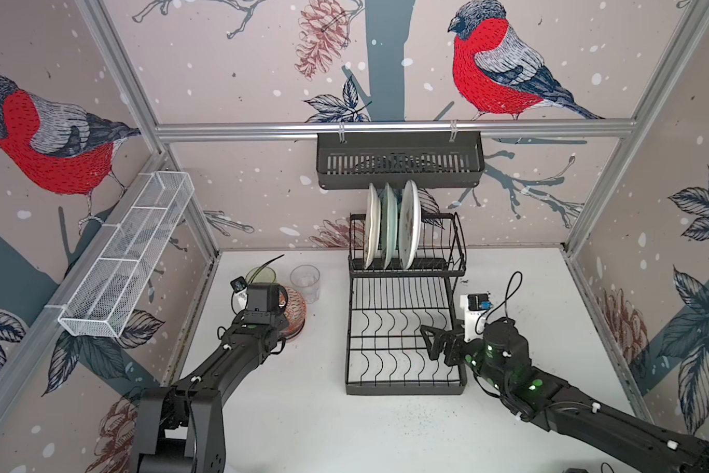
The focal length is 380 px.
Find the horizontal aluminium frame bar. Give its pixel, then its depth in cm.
(163, 130), 94.4 cm
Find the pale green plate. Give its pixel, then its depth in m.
(389, 213), 0.780 m
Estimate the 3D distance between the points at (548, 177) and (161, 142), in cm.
105.1
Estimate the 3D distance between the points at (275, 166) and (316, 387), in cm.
61.3
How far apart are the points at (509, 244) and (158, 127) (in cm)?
108.1
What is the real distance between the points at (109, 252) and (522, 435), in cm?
95.9
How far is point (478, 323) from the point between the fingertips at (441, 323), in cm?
14.0
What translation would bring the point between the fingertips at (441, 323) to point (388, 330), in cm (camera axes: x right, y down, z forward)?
-10.7, 4.1, 19.1
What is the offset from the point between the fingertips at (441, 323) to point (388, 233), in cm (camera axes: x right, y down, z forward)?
-11.5, -18.9, -3.7
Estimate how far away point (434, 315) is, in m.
1.040
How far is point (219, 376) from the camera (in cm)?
52.3
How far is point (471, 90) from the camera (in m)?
0.911
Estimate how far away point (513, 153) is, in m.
1.031
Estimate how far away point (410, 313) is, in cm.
104.9
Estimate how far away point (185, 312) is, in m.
1.139
